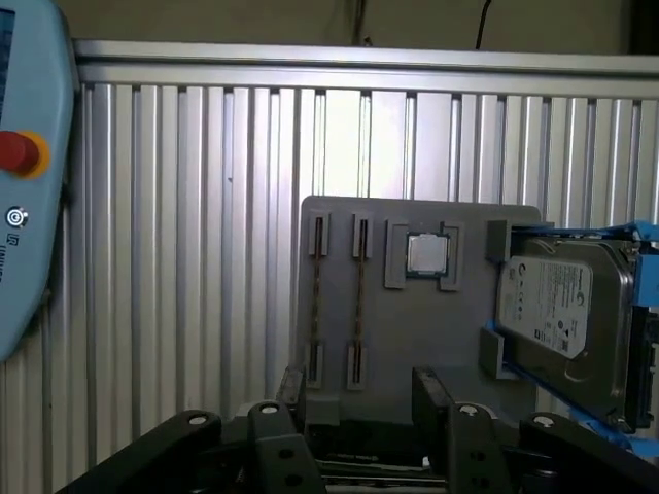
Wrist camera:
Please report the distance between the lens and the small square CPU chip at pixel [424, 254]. roughly 0.337 m
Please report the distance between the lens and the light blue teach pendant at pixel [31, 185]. roughly 0.313 m
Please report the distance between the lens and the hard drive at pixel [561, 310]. roughly 0.256 m
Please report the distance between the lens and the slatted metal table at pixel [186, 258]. roughly 0.354 m
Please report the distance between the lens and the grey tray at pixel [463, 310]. roughly 0.350 m
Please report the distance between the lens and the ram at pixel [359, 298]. roughly 0.346 m
